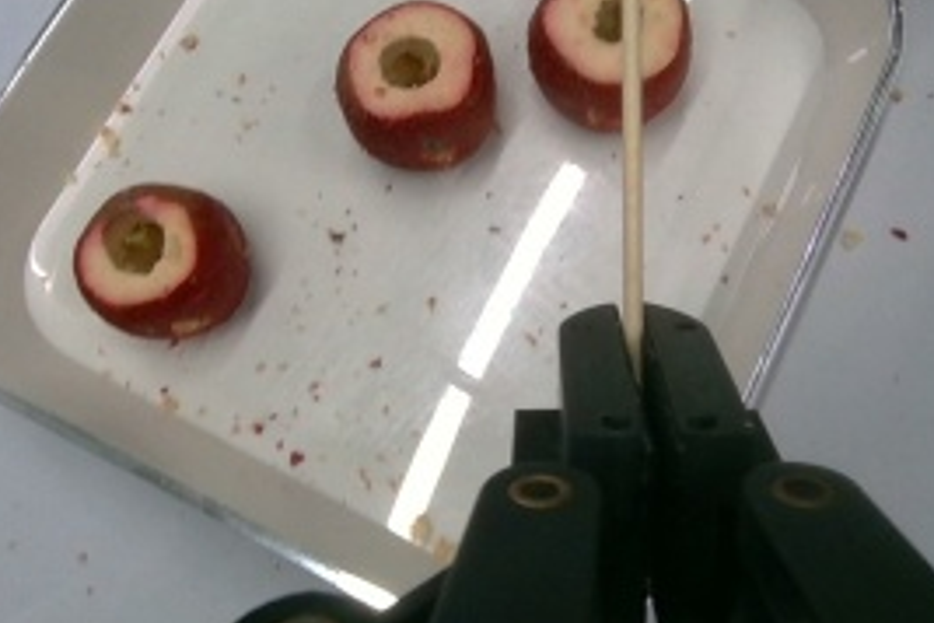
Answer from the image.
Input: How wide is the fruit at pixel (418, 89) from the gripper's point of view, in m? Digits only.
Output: 0.028
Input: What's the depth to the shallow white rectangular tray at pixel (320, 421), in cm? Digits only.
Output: 14.3
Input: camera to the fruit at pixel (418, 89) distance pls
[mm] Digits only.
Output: 135
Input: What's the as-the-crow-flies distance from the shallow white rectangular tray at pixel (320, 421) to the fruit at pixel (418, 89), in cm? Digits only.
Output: 6.4
